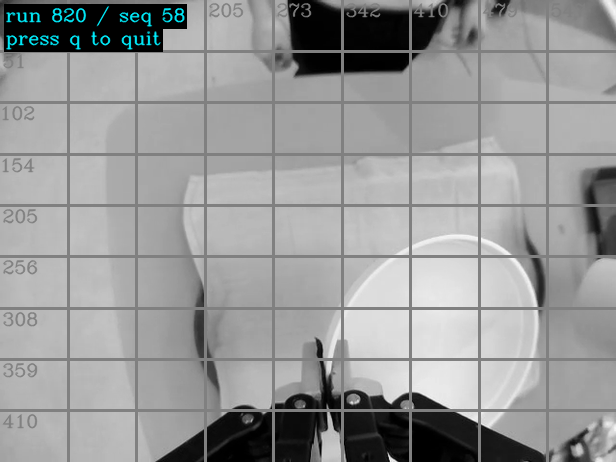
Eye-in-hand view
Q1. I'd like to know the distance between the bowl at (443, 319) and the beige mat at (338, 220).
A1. 23.4 cm

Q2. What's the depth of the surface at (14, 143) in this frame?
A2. 104.7 cm

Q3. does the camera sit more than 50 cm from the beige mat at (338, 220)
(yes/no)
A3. No

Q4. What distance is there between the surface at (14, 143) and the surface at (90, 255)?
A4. 62.9 cm

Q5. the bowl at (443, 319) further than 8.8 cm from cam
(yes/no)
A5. Yes

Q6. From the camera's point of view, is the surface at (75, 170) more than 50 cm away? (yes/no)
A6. Yes

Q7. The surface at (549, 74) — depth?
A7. 137.0 cm

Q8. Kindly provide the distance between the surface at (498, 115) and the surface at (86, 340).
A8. 131.3 cm

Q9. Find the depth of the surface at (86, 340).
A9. 102.2 cm

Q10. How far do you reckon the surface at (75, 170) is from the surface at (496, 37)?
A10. 196.1 cm

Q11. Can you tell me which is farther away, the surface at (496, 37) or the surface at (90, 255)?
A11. The surface at (496, 37)

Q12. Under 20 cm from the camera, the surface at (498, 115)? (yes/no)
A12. No

